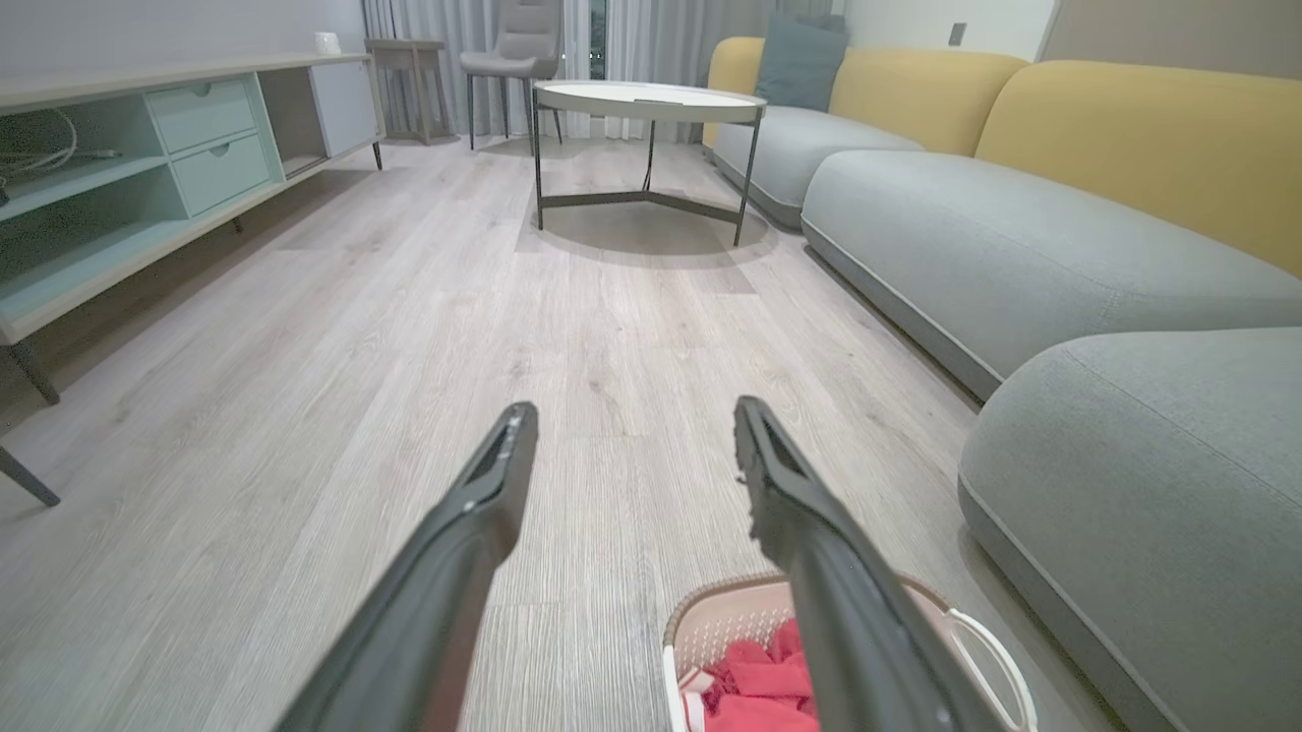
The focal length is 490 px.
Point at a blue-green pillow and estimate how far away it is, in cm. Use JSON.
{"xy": [802, 57], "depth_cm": 274.3}
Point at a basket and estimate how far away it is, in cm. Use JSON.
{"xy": [738, 608], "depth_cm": 50.7}
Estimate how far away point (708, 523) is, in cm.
74.4
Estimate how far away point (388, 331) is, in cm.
116.2
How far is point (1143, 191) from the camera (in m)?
1.21
